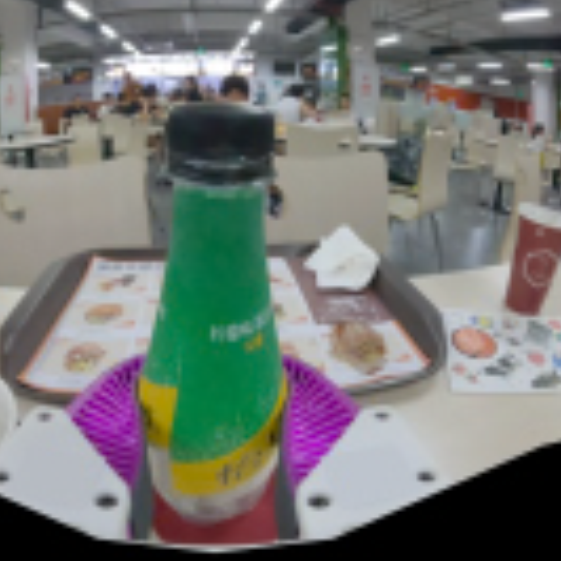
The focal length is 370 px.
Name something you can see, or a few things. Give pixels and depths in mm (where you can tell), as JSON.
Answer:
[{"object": "pale desk", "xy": [461, 415], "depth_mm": 262}, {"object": "white napkin holder", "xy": [343, 259], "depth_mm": 465}, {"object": "pale label", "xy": [217, 318], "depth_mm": 89}, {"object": "red paper cup", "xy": [537, 259]}]

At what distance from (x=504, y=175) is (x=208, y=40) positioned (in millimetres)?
6276

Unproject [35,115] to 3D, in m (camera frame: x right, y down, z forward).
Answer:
(-4.268, -2.798, 4.961)

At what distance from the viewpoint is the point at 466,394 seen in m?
0.284

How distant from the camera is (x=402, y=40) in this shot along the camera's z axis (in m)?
6.561

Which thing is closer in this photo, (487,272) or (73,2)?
(487,272)

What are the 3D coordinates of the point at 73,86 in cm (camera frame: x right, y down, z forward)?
(-396.2, -370.7, 561.4)

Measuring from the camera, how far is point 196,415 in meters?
0.096

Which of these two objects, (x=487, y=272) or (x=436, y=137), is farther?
(x=436, y=137)

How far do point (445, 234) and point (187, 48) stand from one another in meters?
6.279

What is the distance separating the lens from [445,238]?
3.042 metres

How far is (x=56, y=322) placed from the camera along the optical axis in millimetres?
333

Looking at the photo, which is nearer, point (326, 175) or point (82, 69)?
point (326, 175)

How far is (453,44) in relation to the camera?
6569mm

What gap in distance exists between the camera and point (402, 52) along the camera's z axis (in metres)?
6.878

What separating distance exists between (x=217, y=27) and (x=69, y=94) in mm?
3375

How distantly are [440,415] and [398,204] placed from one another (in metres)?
1.813

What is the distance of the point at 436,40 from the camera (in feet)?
21.936
